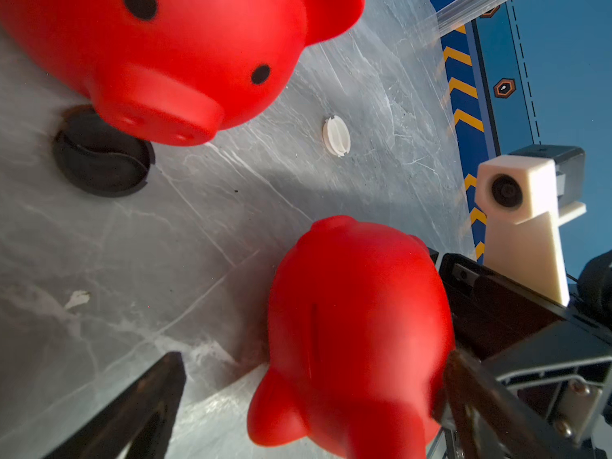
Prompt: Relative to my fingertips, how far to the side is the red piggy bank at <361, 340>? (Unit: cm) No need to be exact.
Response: Right 2 cm

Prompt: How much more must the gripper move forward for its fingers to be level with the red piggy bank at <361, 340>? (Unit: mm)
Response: 15 mm

